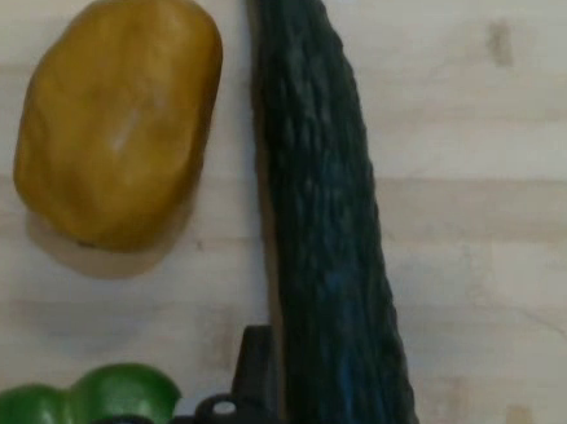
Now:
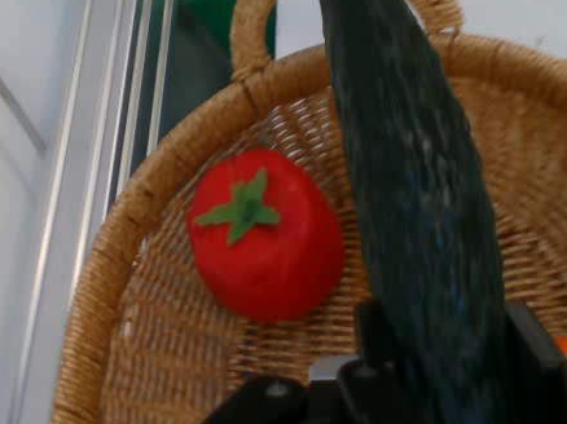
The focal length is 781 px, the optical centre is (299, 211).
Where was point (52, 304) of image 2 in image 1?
out of view
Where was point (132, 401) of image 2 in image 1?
out of view
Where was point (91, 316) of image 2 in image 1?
out of view
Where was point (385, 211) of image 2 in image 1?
moved
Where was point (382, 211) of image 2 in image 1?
moved
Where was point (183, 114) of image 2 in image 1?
out of view
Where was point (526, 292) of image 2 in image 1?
out of view
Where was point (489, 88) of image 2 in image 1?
out of view
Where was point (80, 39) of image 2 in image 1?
out of view
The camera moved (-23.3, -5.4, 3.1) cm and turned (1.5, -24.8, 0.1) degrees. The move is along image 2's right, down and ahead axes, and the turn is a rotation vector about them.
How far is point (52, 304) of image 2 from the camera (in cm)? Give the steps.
Match in image 1: out of view, so can't triangulate
Estimated depth: about 49.0 cm
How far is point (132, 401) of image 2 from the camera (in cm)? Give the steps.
Match in image 1: out of view, so can't triangulate
Estimated depth: about 36.8 cm
